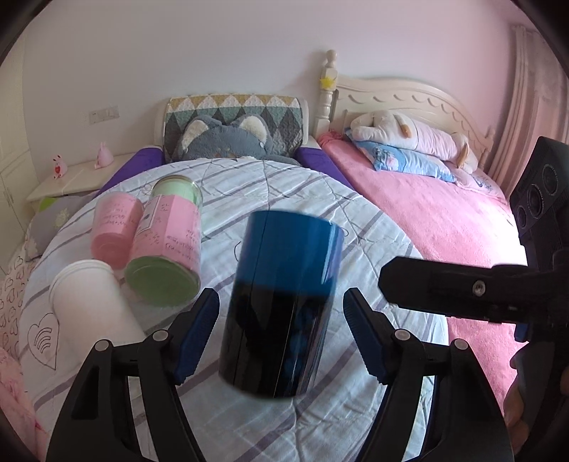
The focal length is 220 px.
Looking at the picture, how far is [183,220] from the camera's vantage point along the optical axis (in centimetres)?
18.0

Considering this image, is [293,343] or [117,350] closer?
[117,350]

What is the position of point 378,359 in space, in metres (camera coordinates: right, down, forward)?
(0.037, 0.047, 0.066)

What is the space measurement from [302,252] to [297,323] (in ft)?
0.109

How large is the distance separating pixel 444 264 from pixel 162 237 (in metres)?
0.174

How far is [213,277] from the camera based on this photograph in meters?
0.202

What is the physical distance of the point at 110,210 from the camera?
179 mm

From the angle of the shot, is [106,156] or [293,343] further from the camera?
[106,156]

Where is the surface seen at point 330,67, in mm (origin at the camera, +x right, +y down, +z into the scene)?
(262, -849, 854)

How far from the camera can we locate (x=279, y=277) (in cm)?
9.7

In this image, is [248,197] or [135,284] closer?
[135,284]

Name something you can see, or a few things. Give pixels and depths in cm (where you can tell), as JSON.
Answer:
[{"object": "green can", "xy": [167, 248], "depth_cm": 14.7}, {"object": "pink cup", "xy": [114, 227], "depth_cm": 16.9}, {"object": "white cup", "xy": [92, 302]}, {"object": "grey plush", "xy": [228, 141], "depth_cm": 79.7}]

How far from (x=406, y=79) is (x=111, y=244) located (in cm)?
154.5

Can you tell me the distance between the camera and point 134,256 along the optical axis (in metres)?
0.137

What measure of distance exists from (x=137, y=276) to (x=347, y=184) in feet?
2.246

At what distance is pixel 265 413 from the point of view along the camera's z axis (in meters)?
0.113

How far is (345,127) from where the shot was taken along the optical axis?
3.582ft

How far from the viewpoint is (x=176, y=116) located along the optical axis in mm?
826
